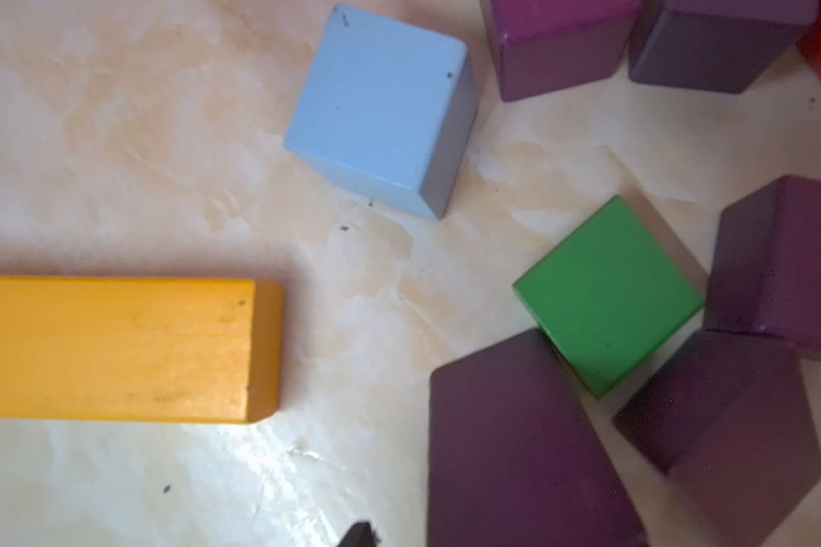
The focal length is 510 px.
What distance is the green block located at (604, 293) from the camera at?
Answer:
Maybe 4.3 inches.
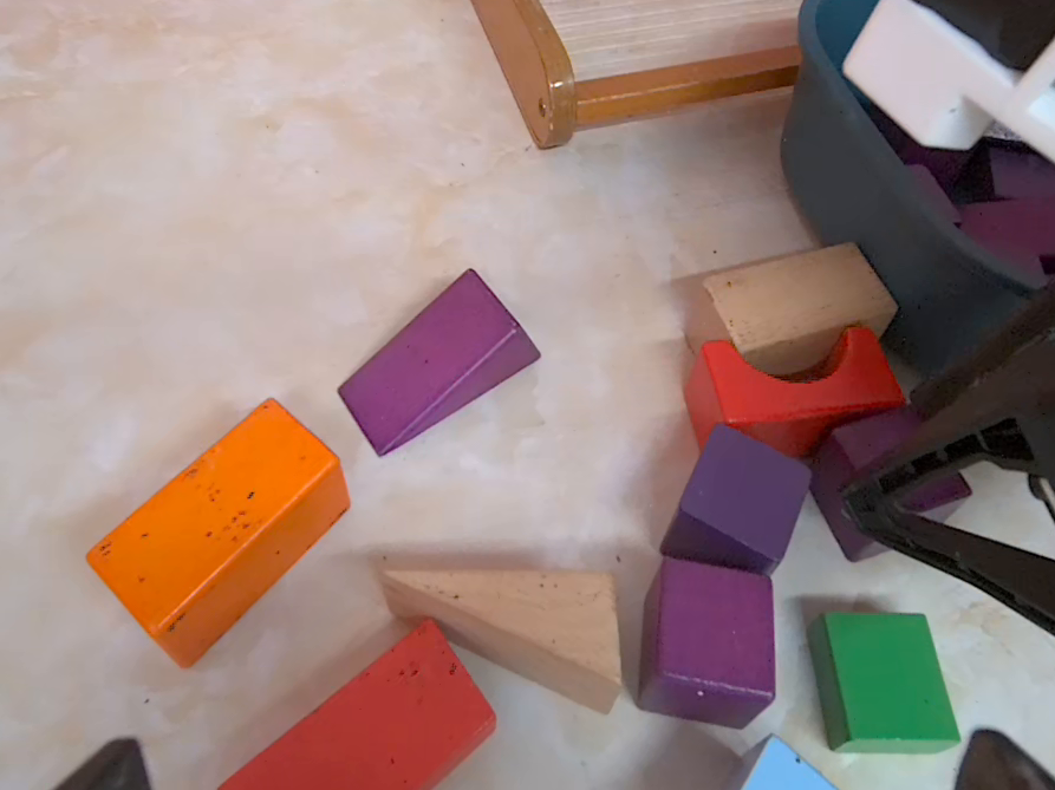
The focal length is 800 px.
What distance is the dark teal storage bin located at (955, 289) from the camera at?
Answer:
Maybe 9.4 inches.
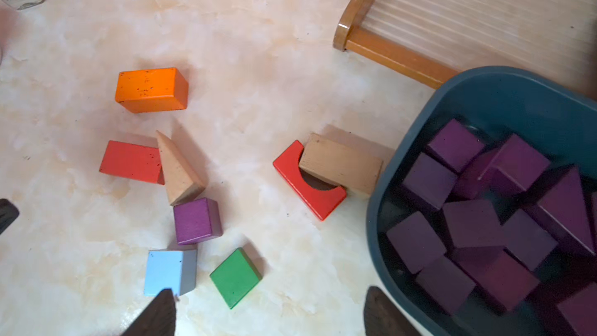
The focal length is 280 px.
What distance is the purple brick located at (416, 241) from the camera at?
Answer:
Maybe 7.7 inches.
